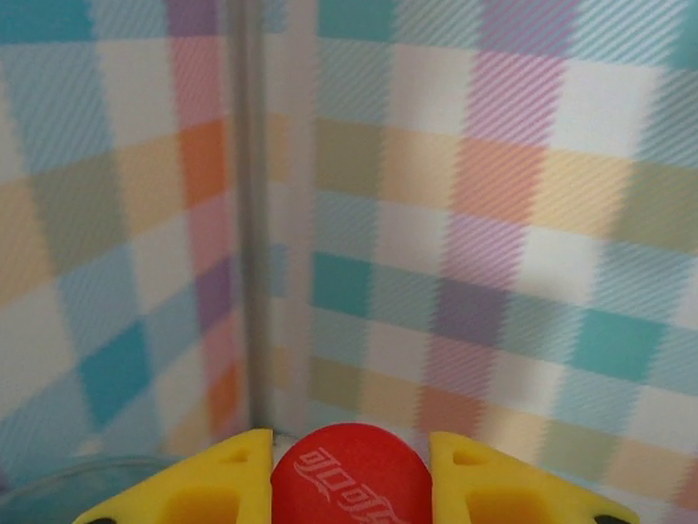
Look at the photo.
the point at (72, 308) observed depth:
16.6 in.
the point at (323, 352) observed depth:
28.9 in.
the point at (88, 29) observed depth:
15.1 in.
